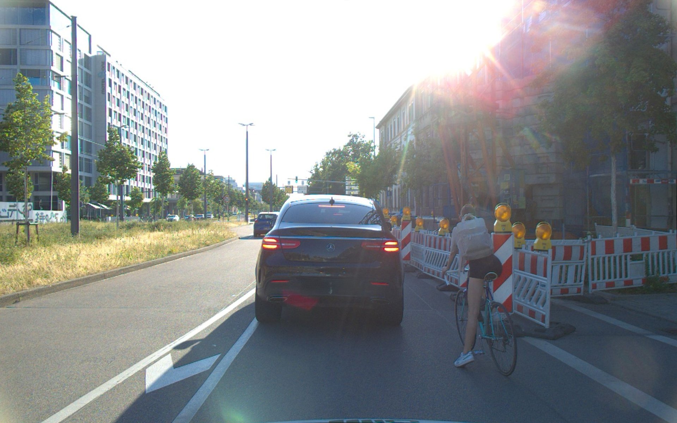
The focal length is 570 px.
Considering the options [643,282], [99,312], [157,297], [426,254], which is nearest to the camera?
[99,312]

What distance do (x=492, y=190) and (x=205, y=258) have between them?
29.8 ft

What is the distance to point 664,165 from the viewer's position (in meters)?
16.4

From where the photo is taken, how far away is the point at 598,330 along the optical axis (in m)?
7.71

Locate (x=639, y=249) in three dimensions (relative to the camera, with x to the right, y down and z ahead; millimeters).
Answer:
(5508, 729, 10610)

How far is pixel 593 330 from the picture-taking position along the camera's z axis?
25.2 feet

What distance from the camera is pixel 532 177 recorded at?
16477mm

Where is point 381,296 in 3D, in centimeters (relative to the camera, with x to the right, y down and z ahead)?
(46, 103, 698)

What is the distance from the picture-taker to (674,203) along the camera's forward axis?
52.2ft

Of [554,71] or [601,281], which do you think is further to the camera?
[554,71]

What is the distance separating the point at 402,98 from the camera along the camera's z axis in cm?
5523

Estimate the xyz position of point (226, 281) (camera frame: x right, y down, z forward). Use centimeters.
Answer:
(-250, 149, 1208)

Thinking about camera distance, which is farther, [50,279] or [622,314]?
[50,279]

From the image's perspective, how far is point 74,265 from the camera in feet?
40.8

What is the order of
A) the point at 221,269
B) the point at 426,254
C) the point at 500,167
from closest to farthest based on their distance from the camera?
the point at 426,254 → the point at 221,269 → the point at 500,167

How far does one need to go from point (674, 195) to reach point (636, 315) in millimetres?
8641

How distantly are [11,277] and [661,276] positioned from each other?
1226cm

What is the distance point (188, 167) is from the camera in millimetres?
50105

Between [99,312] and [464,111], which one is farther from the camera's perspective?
[464,111]

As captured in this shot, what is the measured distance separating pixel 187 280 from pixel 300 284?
604 cm

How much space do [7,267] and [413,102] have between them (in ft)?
145

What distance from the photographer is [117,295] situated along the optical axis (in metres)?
10.0

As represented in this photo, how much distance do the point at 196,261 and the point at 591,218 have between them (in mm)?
11962
